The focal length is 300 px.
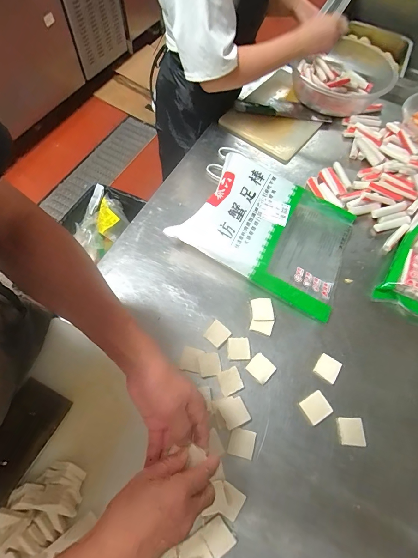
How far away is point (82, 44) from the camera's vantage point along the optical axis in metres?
1.909

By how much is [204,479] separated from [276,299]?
0.359m

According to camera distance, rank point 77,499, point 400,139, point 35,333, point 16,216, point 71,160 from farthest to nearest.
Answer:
point 71,160 > point 400,139 > point 35,333 > point 77,499 > point 16,216

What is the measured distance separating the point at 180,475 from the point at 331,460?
30.9 cm

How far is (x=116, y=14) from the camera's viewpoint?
2.035 meters

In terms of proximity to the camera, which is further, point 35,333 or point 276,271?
point 276,271

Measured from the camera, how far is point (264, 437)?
0.527 metres

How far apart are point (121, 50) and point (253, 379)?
97.76 inches

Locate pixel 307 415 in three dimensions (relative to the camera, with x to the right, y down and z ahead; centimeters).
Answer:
(17.8, 24.5, 54.8)

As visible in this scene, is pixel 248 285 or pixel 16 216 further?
pixel 248 285

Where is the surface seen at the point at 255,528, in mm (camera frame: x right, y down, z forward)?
(72, 387, 474)

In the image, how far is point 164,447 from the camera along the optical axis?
0.393 metres

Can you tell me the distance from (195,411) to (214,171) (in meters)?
0.612

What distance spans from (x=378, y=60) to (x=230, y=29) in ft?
1.963

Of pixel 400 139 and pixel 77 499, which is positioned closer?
pixel 77 499

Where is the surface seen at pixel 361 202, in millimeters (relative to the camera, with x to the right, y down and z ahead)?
(376, -188, 751)

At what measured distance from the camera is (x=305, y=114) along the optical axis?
36.59 inches

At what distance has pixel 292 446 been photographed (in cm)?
52.8

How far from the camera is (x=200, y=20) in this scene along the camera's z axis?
0.628 m

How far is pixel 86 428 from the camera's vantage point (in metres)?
0.511

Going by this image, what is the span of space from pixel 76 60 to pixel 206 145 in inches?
67.62

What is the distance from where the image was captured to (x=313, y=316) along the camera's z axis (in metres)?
0.622

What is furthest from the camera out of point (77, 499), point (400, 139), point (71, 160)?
point (71, 160)
